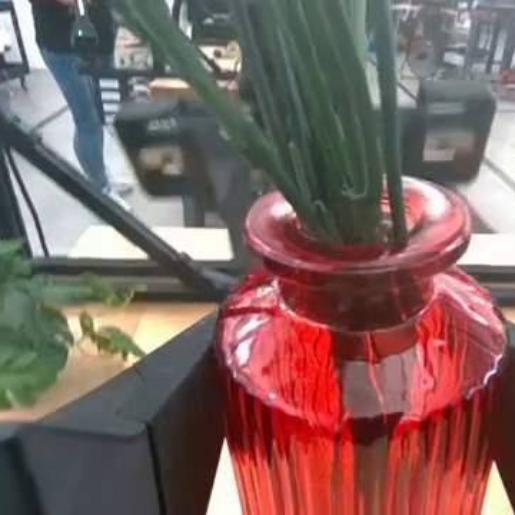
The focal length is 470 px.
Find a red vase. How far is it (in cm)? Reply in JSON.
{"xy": [359, 329], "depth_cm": 7.4}
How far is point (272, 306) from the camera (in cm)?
8.1
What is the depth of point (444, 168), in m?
0.238
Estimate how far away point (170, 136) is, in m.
0.225
